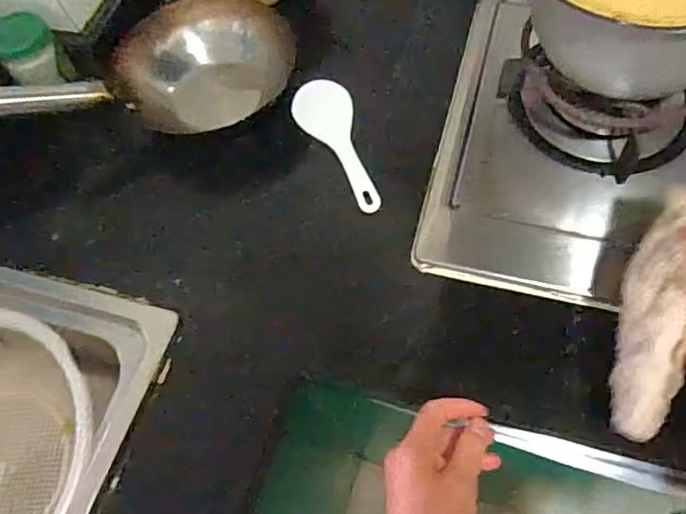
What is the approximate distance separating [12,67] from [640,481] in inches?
28.70

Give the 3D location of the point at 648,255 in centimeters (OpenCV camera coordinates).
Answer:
(23.4, -0.1, 42.7)

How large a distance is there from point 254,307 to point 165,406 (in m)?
0.12

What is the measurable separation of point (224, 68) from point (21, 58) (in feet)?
0.69

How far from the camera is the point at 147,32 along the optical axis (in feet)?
2.11

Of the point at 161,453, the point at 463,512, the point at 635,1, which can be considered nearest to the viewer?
the point at 463,512

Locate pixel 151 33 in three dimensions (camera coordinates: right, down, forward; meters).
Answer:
(-0.208, -0.246, 0.645)

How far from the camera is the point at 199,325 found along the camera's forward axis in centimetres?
56.9

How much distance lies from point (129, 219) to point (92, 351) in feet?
0.47

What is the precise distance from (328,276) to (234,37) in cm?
29.2

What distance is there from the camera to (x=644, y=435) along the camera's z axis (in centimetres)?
40.1

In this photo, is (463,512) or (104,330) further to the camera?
(104,330)

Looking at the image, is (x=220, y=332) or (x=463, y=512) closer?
(x=463, y=512)

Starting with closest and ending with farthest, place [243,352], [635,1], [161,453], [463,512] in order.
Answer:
1. [463,512]
2. [635,1]
3. [161,453]
4. [243,352]

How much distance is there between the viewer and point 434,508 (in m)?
0.35

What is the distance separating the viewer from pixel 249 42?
2.175ft

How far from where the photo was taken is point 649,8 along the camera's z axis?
41.8 cm

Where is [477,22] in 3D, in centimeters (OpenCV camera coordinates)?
(16.5, -28.4, 68.1)

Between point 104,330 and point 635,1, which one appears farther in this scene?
point 104,330

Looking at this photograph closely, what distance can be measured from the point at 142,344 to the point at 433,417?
0.29m

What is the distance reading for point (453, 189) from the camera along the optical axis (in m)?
0.58

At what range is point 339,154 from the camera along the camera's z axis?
625 mm

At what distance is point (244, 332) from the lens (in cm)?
58.8
